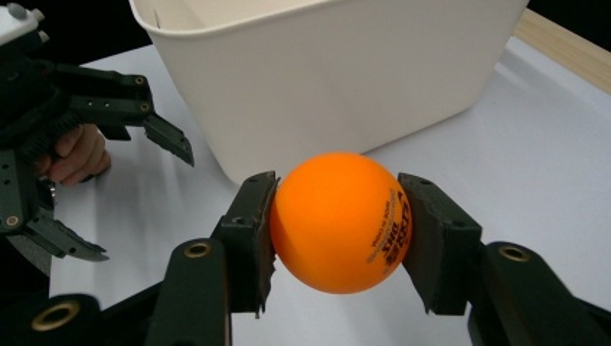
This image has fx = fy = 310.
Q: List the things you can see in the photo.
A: A ball, a container, two grippers, a hand and a tabletop.
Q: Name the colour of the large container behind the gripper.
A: Off-white.
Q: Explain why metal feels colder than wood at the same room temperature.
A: Metal conducts heat away from your skin faster than wood does.
Q: Tell me how far into the scene the orange ball located at (339, 219) sits, measured from the camera. Tell me briefly.
A: About 0.066 meters from the camera.
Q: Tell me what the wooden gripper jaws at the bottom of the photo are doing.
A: The jaws are black, not wooden; they're holding a ball.
